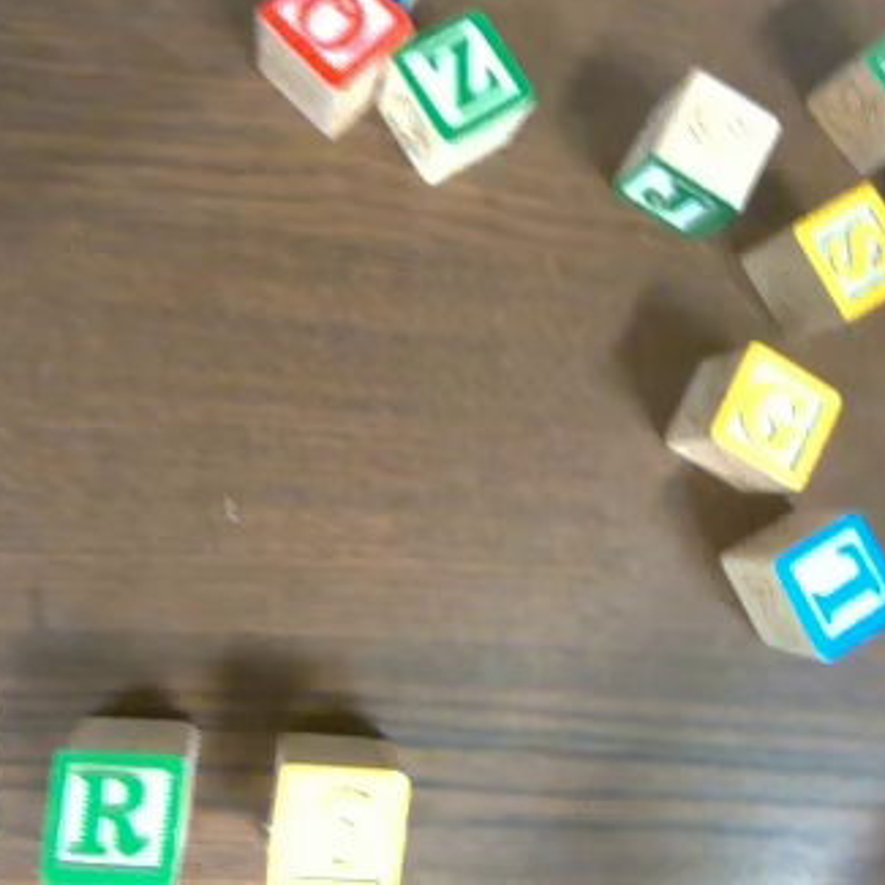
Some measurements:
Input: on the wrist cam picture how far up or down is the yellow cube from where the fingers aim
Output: down by 11.2 cm
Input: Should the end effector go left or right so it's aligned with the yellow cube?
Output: left
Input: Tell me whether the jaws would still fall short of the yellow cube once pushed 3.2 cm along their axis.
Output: yes
